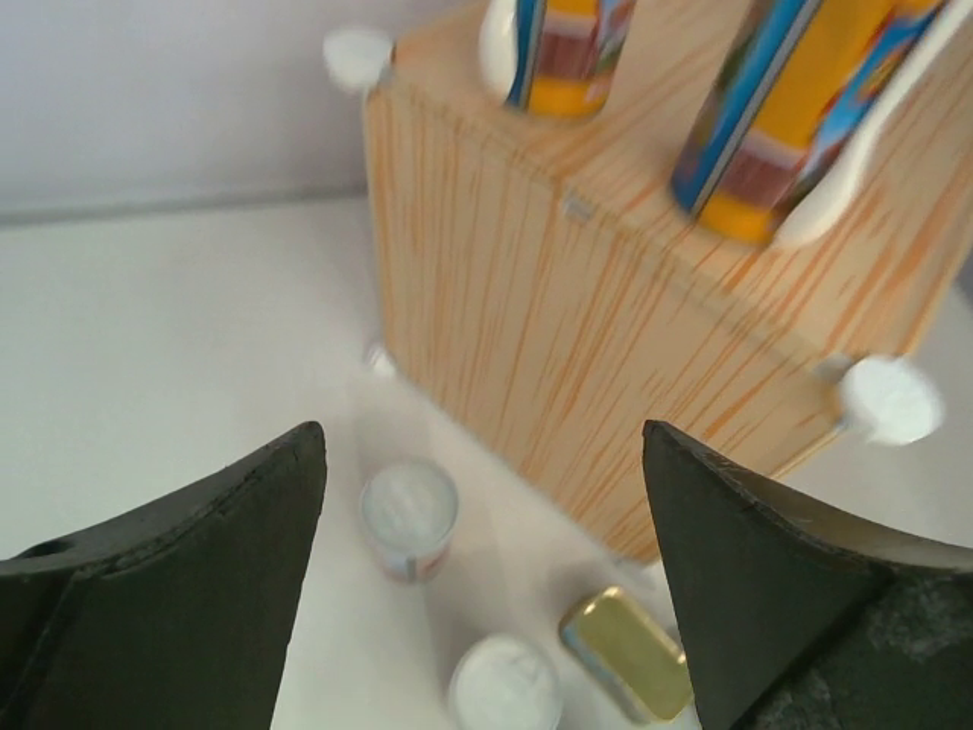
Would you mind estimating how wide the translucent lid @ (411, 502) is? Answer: 6.3 cm.
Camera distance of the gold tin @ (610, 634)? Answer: 43.4 cm.
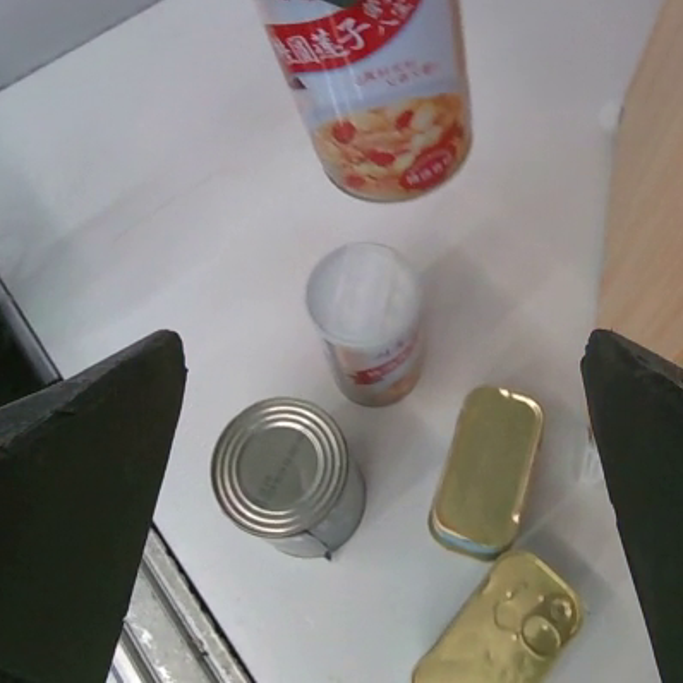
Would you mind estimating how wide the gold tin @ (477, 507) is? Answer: 5.0 cm.
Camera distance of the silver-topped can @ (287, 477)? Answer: 34.9 cm.
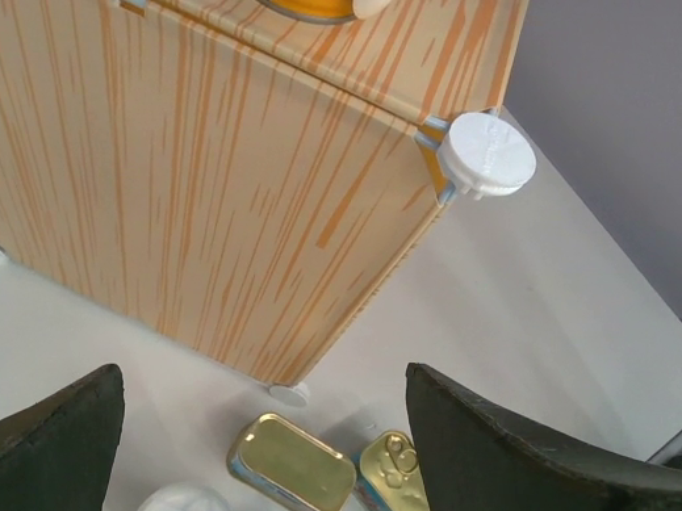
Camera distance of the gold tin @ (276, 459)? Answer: 40.2 cm.
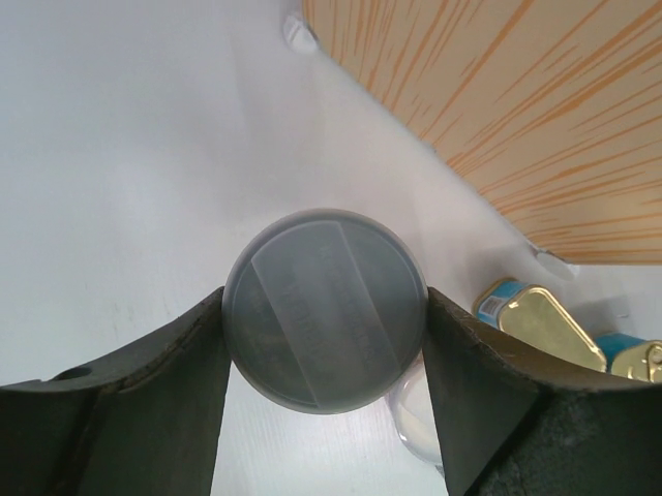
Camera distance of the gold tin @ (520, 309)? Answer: 31.5 cm.
